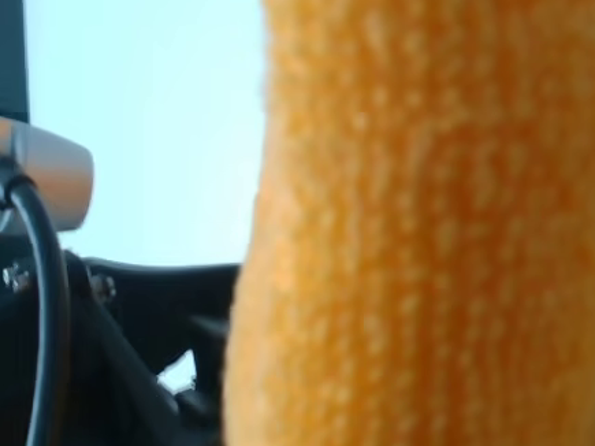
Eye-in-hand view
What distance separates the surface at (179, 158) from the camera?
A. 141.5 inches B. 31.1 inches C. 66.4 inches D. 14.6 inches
D
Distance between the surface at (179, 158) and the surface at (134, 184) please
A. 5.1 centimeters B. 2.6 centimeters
A
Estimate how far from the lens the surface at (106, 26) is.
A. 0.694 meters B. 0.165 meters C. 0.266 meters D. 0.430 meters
D
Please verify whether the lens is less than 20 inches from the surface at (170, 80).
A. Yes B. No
A
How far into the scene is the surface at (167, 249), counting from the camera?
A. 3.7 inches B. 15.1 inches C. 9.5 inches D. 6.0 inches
B
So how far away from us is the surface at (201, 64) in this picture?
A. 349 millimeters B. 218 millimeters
A
